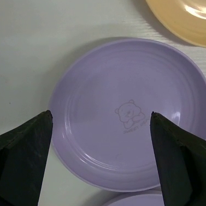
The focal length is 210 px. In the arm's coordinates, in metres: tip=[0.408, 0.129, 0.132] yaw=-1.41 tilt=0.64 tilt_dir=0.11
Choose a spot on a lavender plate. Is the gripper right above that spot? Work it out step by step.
Lavender plate: pixel (131, 112)
Going straight down, the gripper lands at: (102, 84)
Offset right in the image ≈ 0.037 m
Offset up in the image ≈ -0.037 m
Image right, in the arm's axes = (cos(yaw), sin(yaw)) = (cos(-1.41), sin(-1.41)) = (0.160, -0.987)
Image up, in the arm's axes = (-sin(yaw), cos(yaw)) = (0.987, 0.160)
Move = offset right * image right + offset up * image up = 0.037 * (0.160, -0.987) + (-0.037) * (0.987, 0.160) = (-0.031, -0.042) m
New position = tip + move = (0.408, 0.129) + (-0.031, -0.042) = (0.377, 0.087) m
Length of the move = sqrt((-0.031)^2 + (-0.042)^2) = 0.052 m
Lined up (within 0.02 m)? 0.052 >= 0.02, so no
